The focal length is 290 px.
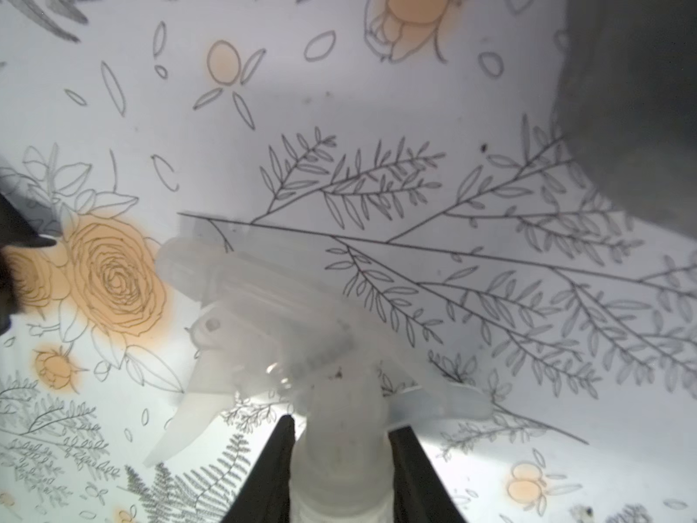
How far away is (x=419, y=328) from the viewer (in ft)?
0.284

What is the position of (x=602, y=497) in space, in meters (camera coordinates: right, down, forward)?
(0.078, 0.068, 0.093)

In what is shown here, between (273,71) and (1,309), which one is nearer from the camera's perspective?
(273,71)

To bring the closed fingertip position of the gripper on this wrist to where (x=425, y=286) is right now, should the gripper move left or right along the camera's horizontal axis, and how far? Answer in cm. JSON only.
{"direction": "right", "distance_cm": 2.4}

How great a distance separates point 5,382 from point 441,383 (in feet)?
0.606

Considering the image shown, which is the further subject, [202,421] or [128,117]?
[202,421]

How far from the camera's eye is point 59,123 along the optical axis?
0.086 m

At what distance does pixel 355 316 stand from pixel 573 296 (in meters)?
0.057

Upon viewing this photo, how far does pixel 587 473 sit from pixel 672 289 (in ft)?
0.188

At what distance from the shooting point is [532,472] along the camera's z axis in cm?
9.4

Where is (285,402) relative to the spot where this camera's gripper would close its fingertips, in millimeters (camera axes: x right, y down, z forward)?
(-19, -5, 6)

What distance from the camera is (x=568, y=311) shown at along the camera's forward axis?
0.079 m

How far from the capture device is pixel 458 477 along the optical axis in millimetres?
99

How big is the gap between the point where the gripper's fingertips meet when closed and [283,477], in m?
0.024

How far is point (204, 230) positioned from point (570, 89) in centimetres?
9.8

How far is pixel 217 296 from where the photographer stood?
93 mm

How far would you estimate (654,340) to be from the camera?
7.7 cm

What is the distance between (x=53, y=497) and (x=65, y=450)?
0.121ft

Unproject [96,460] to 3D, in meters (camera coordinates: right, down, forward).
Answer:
(-0.116, 0.085, 0.129)

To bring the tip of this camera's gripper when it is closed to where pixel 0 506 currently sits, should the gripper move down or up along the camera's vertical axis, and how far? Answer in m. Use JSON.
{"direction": "down", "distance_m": 0.075}

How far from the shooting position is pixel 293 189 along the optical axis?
8.1 centimetres

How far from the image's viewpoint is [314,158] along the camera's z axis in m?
0.078

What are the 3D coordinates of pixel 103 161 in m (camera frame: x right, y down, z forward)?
(-0.075, -0.029, 0.088)

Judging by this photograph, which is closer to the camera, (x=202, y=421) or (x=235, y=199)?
(x=235, y=199)

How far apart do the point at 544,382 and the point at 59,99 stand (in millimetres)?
161
